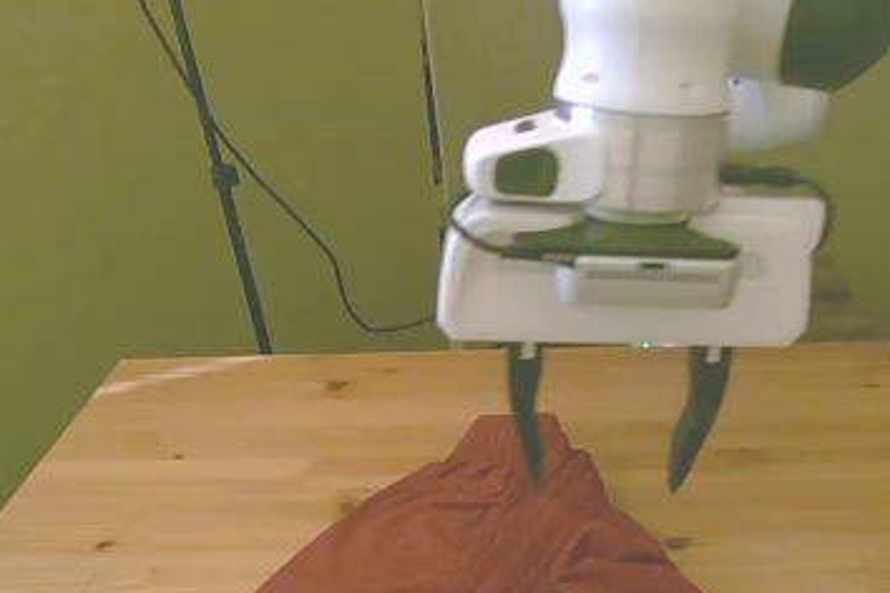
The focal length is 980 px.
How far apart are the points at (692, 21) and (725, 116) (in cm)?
5.1
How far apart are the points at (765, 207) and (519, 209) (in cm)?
12.6
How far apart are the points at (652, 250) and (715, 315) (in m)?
0.050
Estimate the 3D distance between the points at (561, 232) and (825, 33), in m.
0.168
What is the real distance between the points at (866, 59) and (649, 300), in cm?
17.2
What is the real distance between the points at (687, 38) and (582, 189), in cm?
8.2
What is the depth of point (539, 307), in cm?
51.5
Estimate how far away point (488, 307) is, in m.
0.514
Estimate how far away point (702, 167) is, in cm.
46.9
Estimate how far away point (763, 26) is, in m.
0.505
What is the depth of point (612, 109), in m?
0.452
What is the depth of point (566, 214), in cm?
48.3
